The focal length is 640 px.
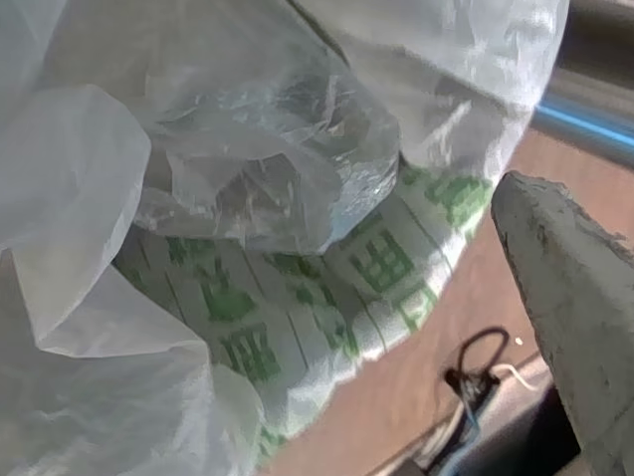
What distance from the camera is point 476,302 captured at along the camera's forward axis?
1.05 meters

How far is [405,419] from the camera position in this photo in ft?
3.74

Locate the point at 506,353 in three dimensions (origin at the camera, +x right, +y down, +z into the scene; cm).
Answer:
(33.7, 20.9, 126.2)

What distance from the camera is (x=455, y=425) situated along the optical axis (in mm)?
1288

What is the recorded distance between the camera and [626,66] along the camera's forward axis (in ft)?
1.02

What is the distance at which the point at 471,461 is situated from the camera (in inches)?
56.14

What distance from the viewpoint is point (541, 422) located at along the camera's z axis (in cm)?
158.8

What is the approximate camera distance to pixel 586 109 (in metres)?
0.34

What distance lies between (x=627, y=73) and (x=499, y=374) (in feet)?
3.44

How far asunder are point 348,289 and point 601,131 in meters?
0.20

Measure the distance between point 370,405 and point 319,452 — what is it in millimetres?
105

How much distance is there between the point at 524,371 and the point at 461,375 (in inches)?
10.72

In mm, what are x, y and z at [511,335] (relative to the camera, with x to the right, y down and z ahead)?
(336, 171, 1225)

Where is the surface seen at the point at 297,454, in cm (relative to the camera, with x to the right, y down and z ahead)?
(-3.2, 31.0, 93.9)

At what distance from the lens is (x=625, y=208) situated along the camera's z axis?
1.24 meters

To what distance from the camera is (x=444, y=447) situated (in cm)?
131.0
